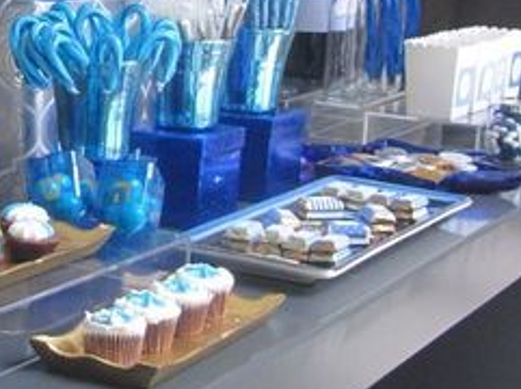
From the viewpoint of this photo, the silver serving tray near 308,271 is 2.211 metres away.
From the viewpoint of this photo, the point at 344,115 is 2.902 metres away.
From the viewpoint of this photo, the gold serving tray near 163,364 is 1.916 metres away.
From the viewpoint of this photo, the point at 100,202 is 2.229 metres away.
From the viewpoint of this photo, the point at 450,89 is 2.891 metres away.
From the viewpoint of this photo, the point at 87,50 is 2.279 metres away.
